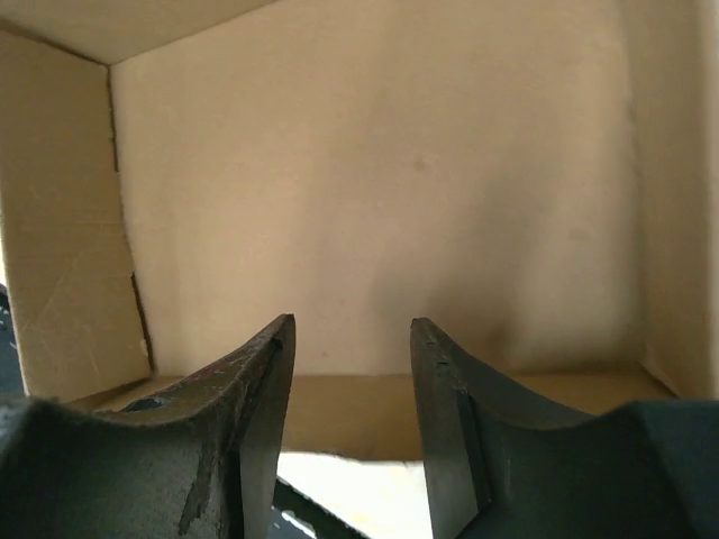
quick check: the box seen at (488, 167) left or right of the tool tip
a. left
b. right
b
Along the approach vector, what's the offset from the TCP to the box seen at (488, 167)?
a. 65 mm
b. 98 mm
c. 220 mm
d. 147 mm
a
